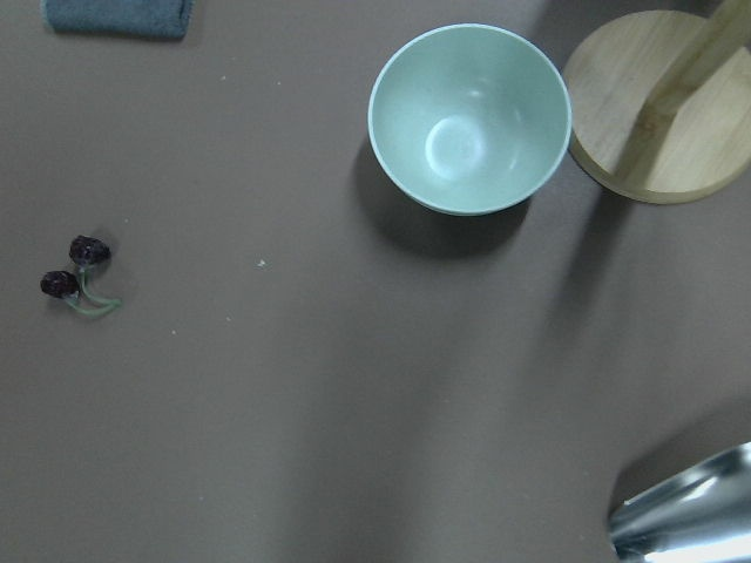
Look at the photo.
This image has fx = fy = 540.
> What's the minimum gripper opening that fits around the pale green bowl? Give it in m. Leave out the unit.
0.134
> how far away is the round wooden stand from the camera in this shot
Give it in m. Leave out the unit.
0.381
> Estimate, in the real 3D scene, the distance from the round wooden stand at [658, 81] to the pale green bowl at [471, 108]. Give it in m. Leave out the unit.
0.131
